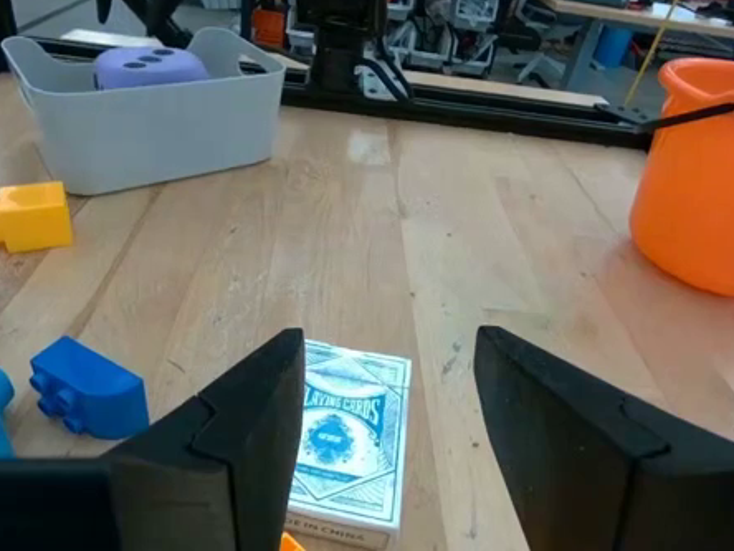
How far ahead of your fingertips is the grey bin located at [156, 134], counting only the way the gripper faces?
11.9in
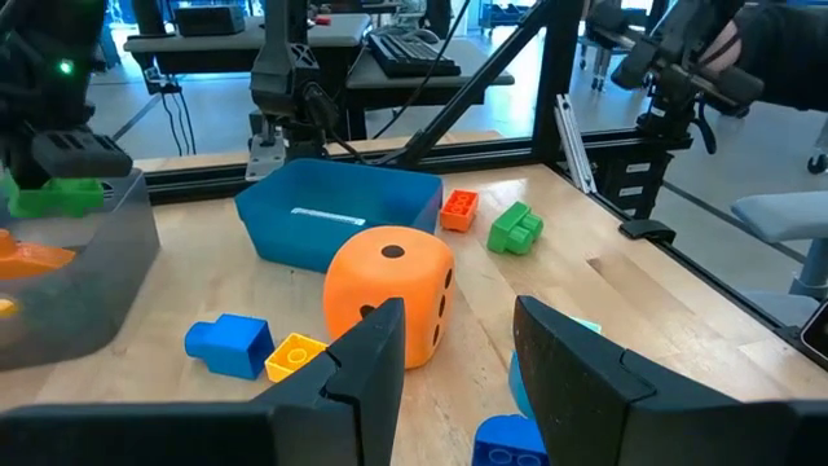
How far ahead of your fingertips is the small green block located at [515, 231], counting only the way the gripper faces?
12.4in
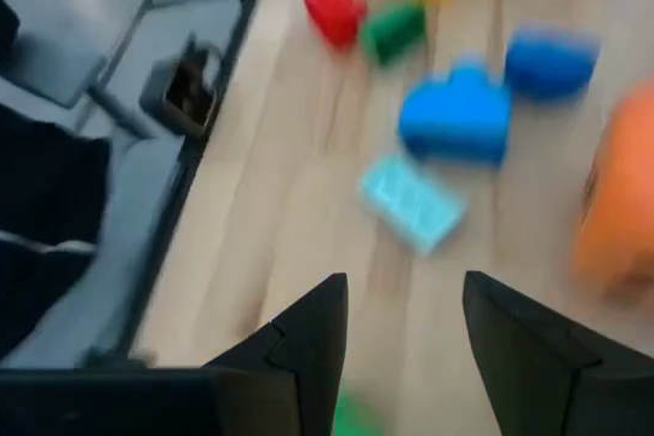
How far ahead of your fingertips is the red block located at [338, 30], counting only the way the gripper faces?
9.6in
